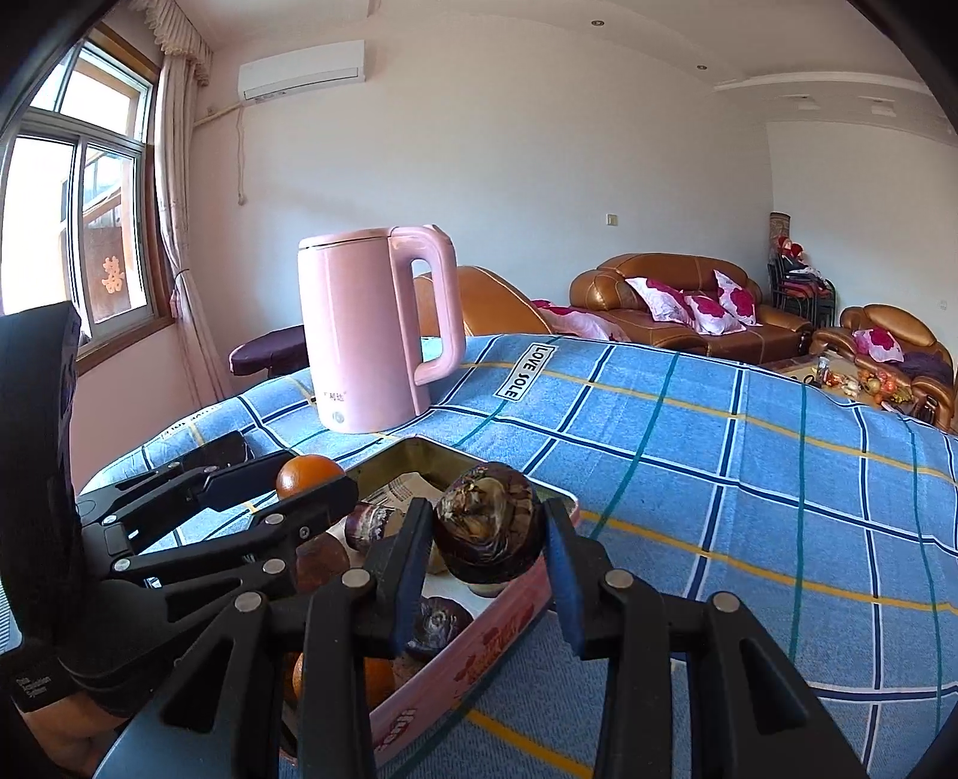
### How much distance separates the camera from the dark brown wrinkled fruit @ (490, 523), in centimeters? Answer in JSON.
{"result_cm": 10.3}

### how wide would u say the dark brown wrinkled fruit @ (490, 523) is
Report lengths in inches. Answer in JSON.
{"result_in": 1.3}

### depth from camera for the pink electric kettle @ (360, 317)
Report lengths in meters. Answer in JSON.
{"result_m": 0.345}

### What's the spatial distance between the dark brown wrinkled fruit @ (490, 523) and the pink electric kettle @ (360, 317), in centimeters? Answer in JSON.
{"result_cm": 30.0}

